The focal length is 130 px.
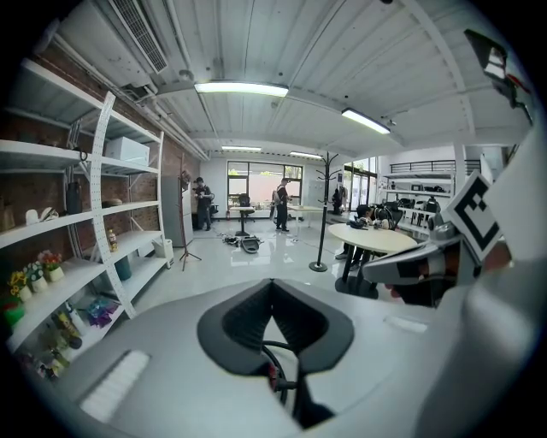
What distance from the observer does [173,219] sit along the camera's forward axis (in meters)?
2.17

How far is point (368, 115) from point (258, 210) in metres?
4.67

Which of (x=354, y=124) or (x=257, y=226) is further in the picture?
(x=257, y=226)

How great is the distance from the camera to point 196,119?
7.498 ft

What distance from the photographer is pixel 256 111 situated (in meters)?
2.23

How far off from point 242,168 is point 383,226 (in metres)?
4.87

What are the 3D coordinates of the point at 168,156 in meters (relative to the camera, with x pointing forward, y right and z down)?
(2.382, -2.432, -1.477)

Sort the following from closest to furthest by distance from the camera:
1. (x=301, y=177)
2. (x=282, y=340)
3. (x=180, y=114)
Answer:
(x=282, y=340), (x=180, y=114), (x=301, y=177)

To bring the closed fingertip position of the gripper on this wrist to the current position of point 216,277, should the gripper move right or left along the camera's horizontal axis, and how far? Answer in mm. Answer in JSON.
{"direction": "left", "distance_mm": 748}

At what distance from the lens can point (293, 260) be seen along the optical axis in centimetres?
212.1

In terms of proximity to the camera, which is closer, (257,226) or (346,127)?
(346,127)

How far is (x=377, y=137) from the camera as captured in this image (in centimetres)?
253.1

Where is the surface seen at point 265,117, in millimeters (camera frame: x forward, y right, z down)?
(2456, -160, -2290)

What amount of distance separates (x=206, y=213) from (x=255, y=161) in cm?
282.6

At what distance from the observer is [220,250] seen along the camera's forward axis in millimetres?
2387

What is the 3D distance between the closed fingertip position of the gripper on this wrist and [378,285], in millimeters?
2050

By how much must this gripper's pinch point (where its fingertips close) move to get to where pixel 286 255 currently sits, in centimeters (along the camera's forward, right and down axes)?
(219.4, 25.0, 59.5)

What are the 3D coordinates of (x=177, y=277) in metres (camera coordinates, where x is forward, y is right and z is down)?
(1.428, -1.279, 0.778)

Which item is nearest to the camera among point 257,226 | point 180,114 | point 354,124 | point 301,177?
point 180,114

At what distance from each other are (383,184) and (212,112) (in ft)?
14.80

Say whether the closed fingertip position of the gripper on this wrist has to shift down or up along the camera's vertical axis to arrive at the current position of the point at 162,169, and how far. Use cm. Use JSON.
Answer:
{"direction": "up", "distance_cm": 114.3}

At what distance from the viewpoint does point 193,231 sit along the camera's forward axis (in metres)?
3.42

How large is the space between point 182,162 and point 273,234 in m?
2.65

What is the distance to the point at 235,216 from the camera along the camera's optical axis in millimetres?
5338

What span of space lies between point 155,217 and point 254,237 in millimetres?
2137

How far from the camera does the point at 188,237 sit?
2.50 m

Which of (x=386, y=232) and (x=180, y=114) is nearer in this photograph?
(x=386, y=232)
